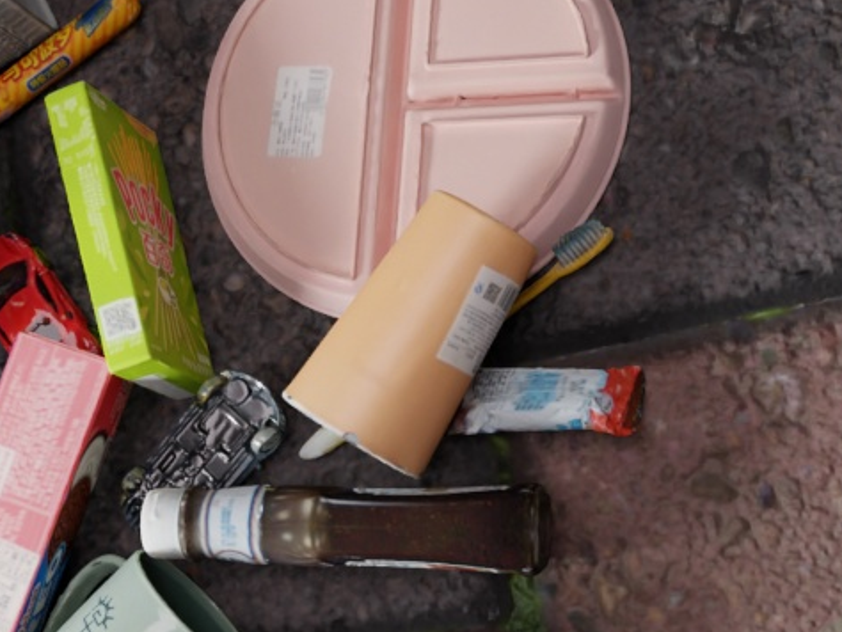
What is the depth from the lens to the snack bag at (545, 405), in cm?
79.0
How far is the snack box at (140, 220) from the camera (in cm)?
85.5
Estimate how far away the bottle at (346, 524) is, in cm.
78.8
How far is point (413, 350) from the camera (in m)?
0.808
